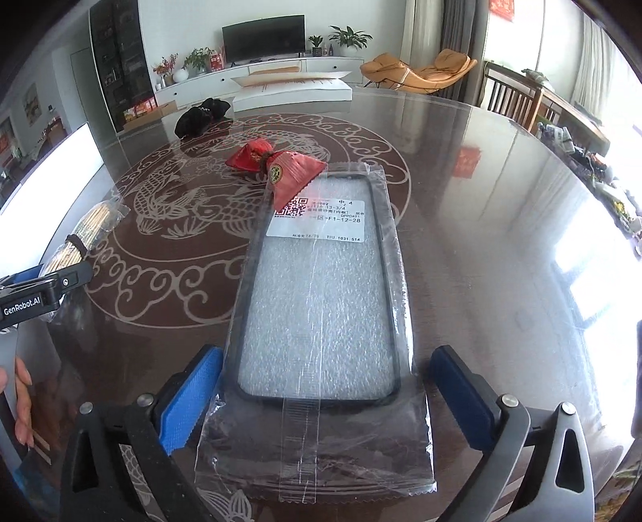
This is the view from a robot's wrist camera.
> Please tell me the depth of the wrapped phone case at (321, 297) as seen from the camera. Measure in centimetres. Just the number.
12.3
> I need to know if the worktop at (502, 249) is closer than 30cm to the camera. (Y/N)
Y
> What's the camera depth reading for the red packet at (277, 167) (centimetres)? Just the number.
15.9
